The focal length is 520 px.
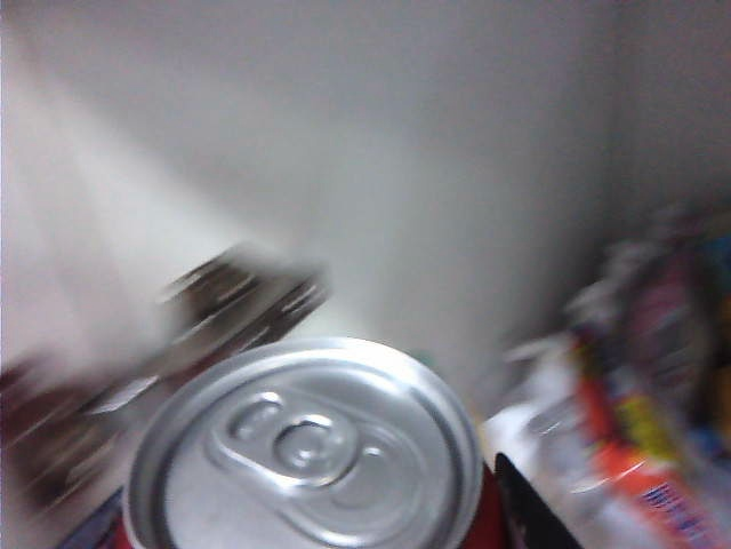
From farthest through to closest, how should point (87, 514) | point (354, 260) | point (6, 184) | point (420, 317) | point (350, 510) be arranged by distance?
point (420, 317), point (354, 260), point (87, 514), point (6, 184), point (350, 510)

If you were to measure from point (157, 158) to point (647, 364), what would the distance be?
32.8 cm

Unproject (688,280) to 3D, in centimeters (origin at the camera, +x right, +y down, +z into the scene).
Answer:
(23.2, 0.6, 38.3)

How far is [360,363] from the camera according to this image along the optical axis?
0.339ft

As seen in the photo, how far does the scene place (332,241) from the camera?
231 mm

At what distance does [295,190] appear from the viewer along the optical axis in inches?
8.22

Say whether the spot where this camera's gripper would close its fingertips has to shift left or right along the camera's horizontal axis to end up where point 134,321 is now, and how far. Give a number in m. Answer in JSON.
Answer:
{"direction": "left", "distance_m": 0.069}

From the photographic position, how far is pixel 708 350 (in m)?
0.38

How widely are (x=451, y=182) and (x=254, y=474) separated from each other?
0.758 feet

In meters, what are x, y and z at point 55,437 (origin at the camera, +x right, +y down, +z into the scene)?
(-0.095, 0.050, 0.157)

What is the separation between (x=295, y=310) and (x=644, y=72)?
397mm

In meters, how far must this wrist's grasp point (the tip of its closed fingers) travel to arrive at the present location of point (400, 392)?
0.02

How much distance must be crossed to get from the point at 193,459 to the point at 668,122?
0.49 meters

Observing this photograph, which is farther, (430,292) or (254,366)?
(430,292)

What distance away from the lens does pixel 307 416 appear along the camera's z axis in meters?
0.09

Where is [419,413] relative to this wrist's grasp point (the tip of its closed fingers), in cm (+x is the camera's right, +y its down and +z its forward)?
(1.8, -1.1, 0.1)

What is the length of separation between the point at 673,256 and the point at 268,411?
1.290ft

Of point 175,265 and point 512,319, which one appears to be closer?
point 175,265

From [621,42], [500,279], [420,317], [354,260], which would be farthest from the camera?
[621,42]

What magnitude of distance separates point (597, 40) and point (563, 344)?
9.43 inches

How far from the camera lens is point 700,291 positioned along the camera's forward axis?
38.6cm

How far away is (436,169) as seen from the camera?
0.28m

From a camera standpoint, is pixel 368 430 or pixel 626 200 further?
pixel 626 200

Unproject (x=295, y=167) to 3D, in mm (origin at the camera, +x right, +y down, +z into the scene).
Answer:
(-31, -42, 207)

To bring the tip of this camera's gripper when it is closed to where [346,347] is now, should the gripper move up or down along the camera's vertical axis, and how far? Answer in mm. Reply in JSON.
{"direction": "up", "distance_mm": 22}

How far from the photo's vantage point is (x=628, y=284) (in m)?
0.39

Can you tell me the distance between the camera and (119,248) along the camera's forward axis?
0.16 m
